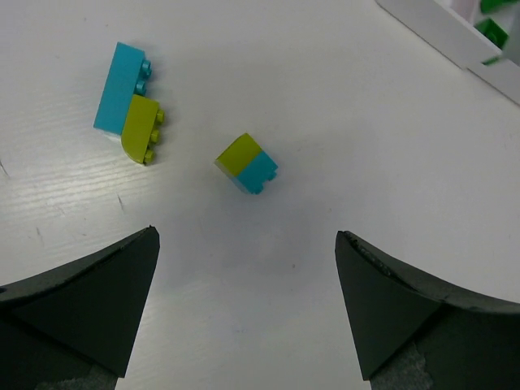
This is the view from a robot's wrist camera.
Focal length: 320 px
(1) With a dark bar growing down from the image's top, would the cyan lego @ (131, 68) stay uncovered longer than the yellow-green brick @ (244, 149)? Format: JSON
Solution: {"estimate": "no"}
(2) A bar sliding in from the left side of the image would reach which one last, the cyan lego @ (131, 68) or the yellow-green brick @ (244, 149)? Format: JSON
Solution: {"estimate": "the yellow-green brick"}
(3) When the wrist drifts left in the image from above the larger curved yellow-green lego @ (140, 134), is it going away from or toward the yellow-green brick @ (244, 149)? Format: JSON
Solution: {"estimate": "away from"}
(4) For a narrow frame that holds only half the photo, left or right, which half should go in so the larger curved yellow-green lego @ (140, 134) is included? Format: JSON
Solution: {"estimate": "left"}
